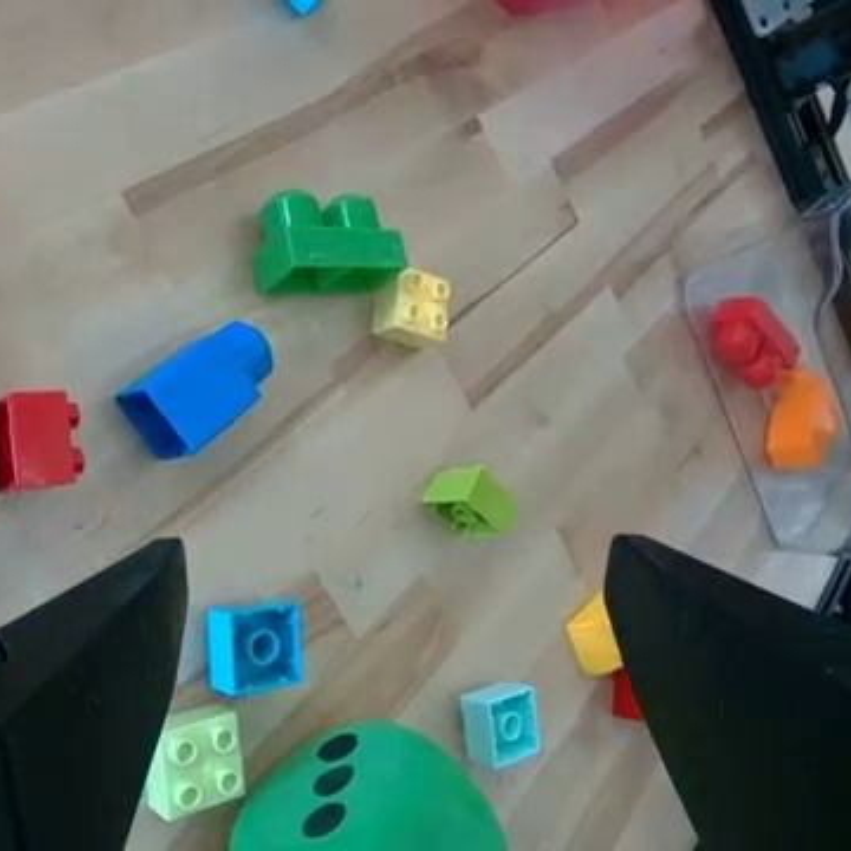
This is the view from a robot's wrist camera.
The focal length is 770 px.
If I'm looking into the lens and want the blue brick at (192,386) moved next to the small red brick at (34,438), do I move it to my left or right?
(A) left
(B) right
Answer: B
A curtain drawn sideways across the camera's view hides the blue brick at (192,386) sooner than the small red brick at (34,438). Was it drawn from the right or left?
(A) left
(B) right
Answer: B
